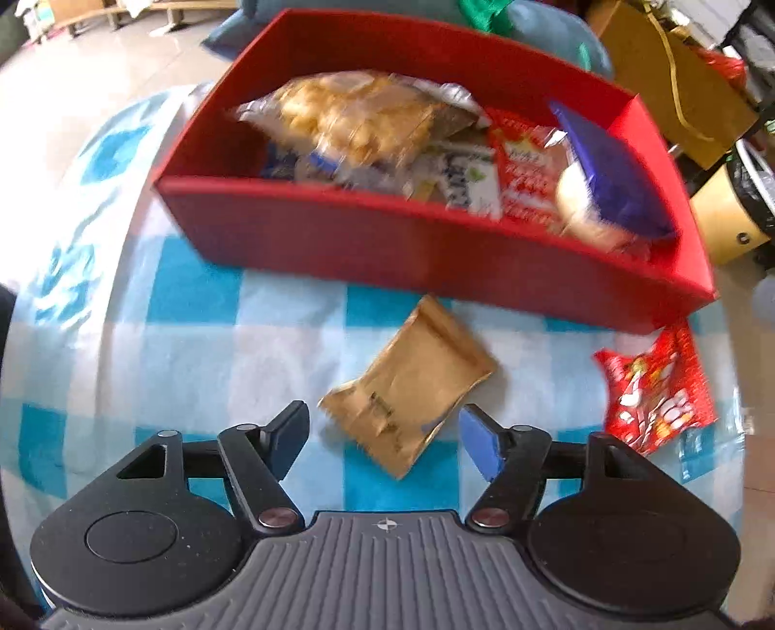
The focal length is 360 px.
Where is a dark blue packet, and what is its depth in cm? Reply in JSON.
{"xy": [625, 197], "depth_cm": 14.8}
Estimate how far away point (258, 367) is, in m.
0.164
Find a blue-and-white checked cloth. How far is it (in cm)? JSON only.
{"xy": [133, 338], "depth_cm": 15.9}
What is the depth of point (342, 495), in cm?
15.2
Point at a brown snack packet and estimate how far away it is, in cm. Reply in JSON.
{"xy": [396, 407], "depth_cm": 14.9}
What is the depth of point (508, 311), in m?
0.187
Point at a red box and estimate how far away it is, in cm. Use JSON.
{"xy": [240, 219], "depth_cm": 13.4}
